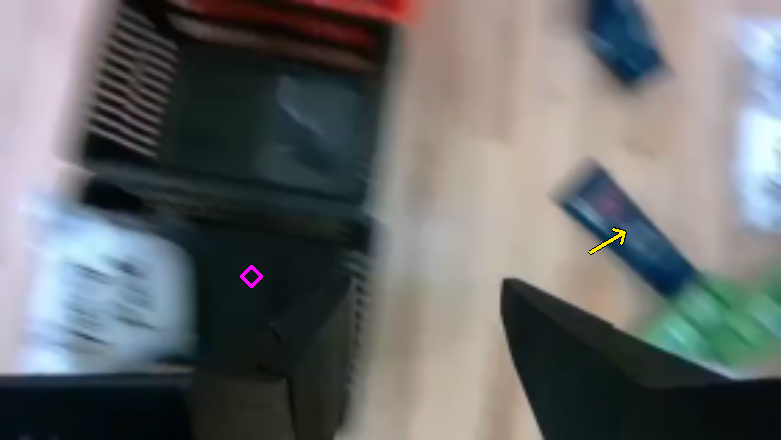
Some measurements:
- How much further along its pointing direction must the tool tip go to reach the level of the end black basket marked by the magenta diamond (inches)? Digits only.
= 4.9
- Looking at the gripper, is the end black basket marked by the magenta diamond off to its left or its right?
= left
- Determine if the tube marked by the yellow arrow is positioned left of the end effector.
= no
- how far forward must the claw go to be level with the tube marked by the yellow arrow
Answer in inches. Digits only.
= 6.2
